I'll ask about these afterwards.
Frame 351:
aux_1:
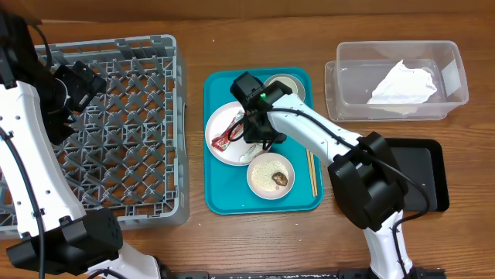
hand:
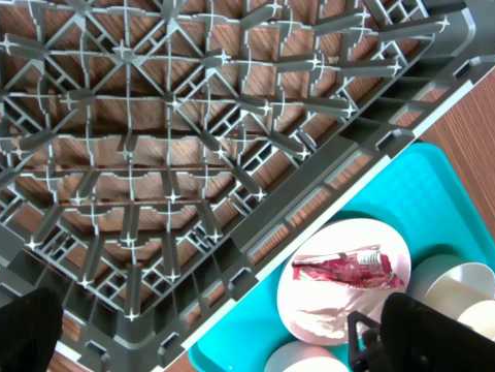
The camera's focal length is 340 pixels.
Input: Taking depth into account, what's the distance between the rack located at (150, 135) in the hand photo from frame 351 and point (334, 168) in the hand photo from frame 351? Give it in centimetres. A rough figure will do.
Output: ~19 centimeters
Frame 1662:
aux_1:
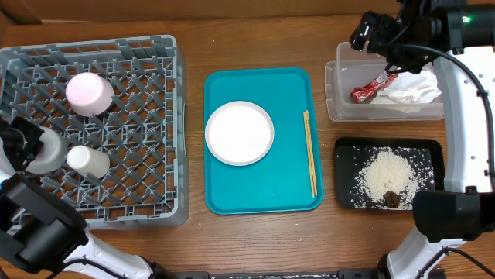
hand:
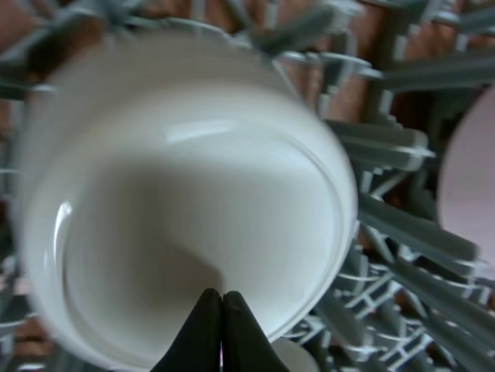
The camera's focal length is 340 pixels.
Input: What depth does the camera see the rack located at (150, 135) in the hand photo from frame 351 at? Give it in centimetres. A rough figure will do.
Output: ~33 centimeters
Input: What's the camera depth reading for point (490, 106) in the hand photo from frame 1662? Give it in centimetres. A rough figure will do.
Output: ~17 centimeters
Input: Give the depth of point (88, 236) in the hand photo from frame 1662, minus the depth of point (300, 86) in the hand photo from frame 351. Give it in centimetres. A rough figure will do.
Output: -28 centimeters
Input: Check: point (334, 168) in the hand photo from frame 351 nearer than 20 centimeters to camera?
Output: no
